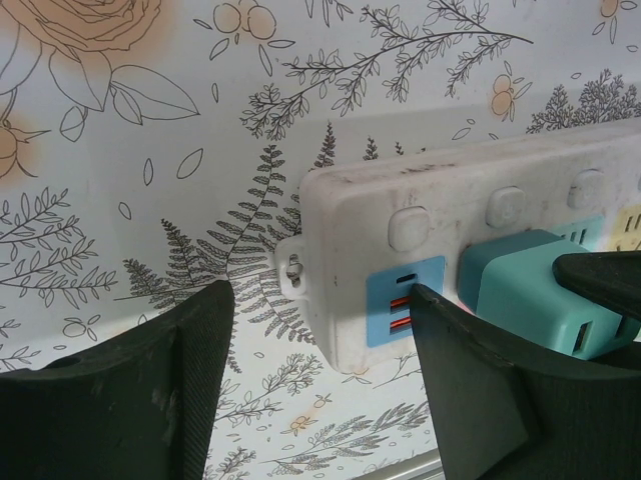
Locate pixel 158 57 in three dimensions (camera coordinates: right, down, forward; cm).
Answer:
(-4.7, -5.5, 11.6)

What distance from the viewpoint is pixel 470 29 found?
5.78 inches

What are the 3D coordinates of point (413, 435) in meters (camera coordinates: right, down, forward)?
(0.060, 0.121, 0.242)

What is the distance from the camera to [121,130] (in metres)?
0.120

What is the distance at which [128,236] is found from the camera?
0.438 feet

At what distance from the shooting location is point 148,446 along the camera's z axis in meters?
0.077

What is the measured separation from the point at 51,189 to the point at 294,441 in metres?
0.165

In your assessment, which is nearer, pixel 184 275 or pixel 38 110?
pixel 38 110

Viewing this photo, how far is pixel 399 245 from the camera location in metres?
0.137

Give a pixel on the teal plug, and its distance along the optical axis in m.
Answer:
(526, 290), 0.124 m

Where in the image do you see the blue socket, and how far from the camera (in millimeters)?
[401,300], 149 millimeters

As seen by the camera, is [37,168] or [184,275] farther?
[184,275]

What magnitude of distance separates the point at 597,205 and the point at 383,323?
0.108 m

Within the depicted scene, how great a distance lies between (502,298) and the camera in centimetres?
13.4

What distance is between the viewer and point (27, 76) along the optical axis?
10.7 cm

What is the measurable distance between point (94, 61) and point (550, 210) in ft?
0.557

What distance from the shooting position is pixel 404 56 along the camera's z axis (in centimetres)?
14.2

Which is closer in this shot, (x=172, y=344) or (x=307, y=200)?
(x=172, y=344)

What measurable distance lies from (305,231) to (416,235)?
4.1 cm
